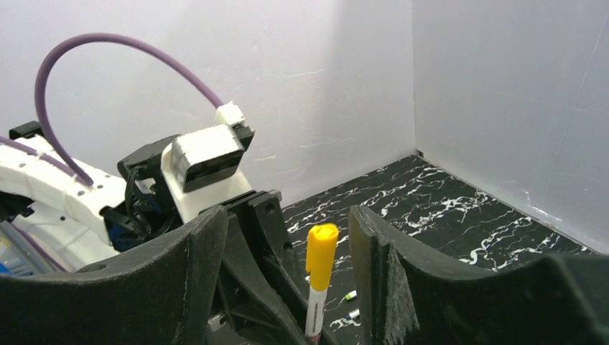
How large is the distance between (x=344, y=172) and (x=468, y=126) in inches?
13.64

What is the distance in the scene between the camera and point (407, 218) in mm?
725

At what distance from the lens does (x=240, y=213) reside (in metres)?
0.23

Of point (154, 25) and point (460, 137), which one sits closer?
point (154, 25)

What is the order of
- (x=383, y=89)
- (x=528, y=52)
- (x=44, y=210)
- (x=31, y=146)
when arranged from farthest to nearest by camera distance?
(x=383, y=89) → (x=528, y=52) → (x=44, y=210) → (x=31, y=146)

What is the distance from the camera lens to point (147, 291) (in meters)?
0.07

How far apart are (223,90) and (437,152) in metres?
0.62

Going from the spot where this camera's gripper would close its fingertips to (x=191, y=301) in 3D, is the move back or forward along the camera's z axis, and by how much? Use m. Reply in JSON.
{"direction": "back", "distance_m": 0.046}

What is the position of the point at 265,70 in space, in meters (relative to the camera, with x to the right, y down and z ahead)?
(-0.092, -0.244, 0.726)

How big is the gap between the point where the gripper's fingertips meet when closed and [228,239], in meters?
0.08

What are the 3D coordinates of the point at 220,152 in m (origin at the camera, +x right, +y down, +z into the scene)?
(-0.054, -0.015, 0.200)

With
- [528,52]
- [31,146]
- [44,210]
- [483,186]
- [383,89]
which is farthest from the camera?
[383,89]

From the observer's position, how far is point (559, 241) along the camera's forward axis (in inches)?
23.26

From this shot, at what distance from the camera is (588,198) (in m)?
0.56

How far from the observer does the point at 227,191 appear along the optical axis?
23.6 centimetres

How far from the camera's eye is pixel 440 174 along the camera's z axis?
0.85 m

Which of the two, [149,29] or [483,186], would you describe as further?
[483,186]

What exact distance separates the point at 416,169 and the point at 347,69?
0.34 meters

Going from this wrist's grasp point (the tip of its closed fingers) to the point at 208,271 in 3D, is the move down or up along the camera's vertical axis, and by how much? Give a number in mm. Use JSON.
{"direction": "down", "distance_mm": 20}

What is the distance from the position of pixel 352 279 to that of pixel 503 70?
0.53m

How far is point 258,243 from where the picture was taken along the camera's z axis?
23.1 cm

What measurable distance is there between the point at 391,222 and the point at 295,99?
1.244 feet

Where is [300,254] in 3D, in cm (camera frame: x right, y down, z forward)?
(-1.0, 17.4, 69.3)

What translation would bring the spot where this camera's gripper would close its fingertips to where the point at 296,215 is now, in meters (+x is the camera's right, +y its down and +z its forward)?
(-0.012, 0.087, 0.671)

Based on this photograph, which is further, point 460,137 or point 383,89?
point 383,89

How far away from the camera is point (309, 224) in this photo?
0.78 metres

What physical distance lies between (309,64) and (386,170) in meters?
0.38
